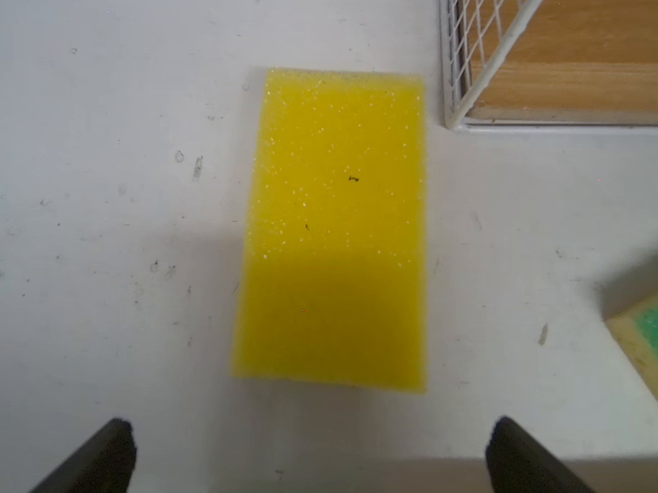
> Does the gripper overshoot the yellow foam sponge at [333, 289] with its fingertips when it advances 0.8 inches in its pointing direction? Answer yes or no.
No
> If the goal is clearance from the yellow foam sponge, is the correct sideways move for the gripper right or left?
Left
